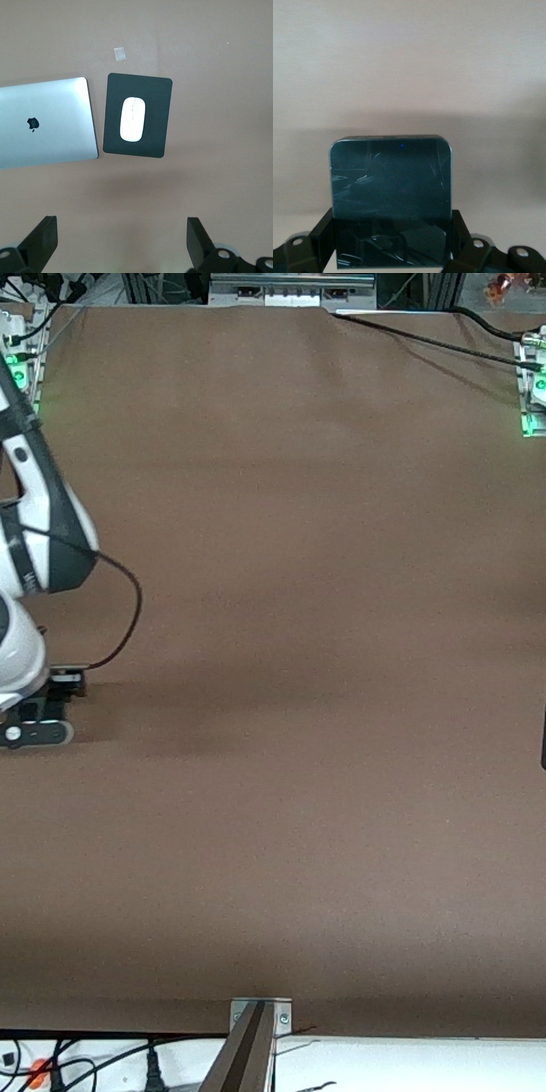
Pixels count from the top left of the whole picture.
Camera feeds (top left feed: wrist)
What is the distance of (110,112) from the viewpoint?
56.7 centimetres

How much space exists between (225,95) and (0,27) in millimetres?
578

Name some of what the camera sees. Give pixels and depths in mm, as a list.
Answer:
- bench (236, 57): 537 mm
- mouse (132, 119): 559 mm
- laptop (36, 122): 564 mm

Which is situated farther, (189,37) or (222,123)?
(222,123)

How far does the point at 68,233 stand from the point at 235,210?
48.0cm

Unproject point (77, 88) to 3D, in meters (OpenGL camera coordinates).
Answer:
(-0.146, 0.119, -0.548)

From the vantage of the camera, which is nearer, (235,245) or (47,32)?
(47,32)

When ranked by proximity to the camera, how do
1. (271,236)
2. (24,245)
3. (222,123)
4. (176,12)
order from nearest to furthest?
(24,245), (176,12), (222,123), (271,236)

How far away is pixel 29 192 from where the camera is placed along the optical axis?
611 millimetres

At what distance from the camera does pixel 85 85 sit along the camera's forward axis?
0.547 meters

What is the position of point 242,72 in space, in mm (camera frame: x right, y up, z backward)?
(262, 158, -543)

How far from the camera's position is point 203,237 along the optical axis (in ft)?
0.392

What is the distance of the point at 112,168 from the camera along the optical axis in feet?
1.946

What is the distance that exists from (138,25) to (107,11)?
8.1 centimetres

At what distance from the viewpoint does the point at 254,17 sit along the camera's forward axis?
20.49 inches

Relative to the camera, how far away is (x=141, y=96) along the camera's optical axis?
55.7cm

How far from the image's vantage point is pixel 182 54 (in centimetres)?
53.9

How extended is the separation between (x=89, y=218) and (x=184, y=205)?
0.885 ft
